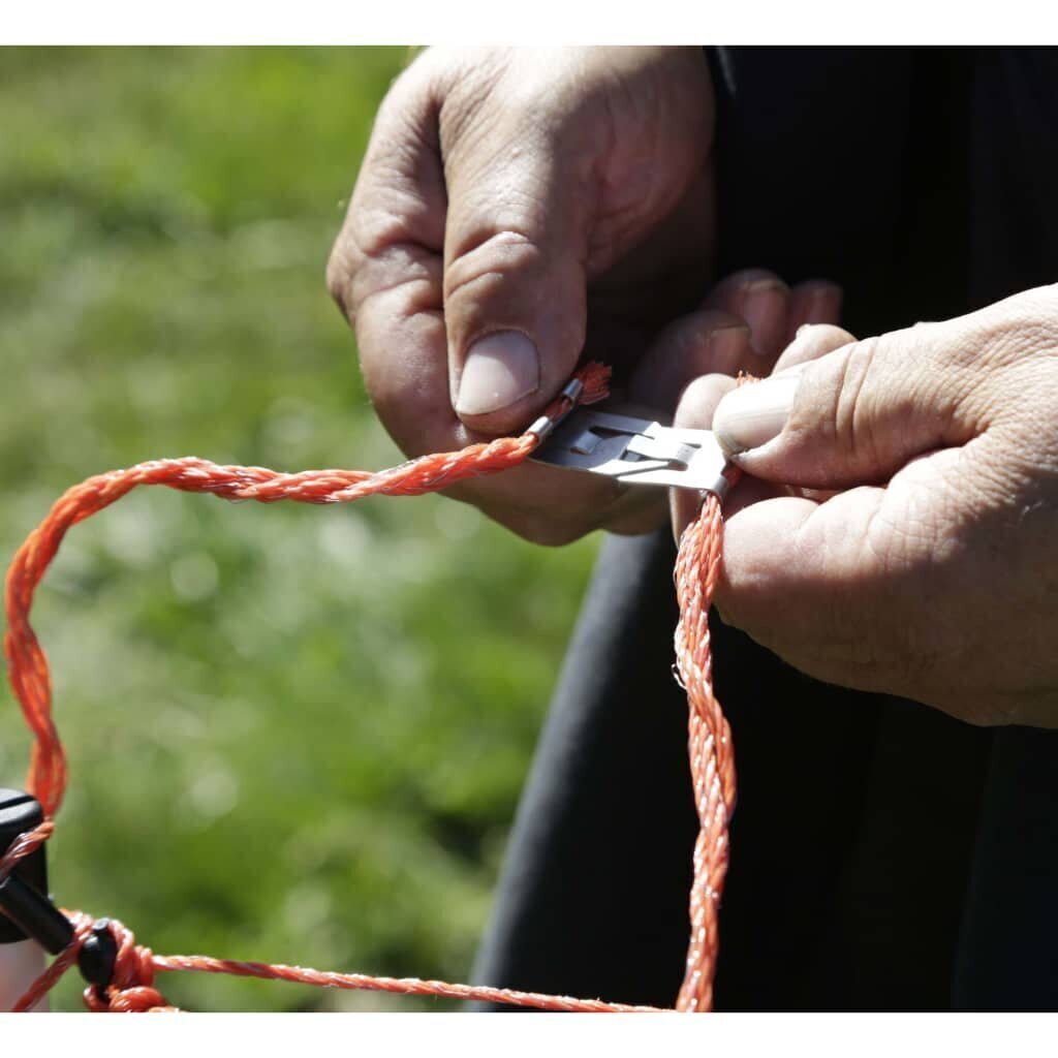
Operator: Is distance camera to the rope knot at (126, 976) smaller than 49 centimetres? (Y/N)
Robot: Y
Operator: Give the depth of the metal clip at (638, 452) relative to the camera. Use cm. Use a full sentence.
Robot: The depth of the metal clip at (638, 452) is 41.2 centimetres.
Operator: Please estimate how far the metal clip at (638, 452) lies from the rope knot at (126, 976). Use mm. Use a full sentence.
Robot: The rope knot at (126, 976) lies at a distance from the metal clip at (638, 452) of about 134 millimetres.
